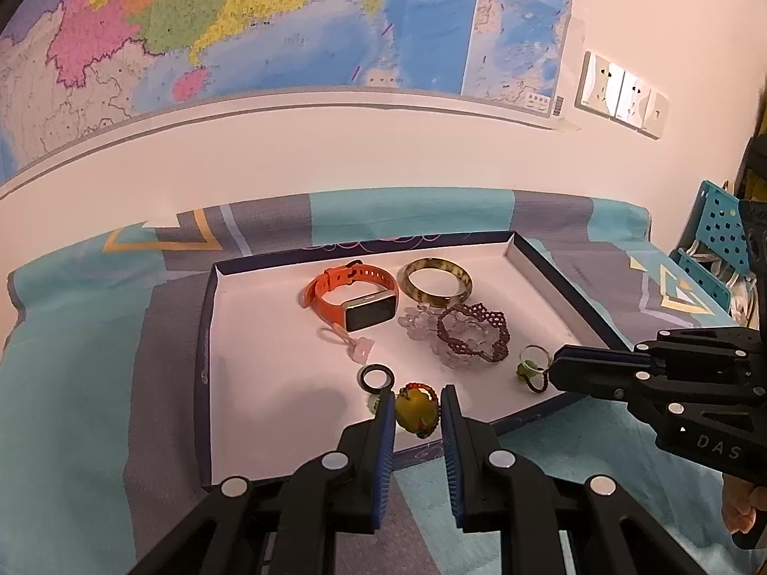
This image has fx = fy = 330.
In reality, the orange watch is 70 millimeters wide.
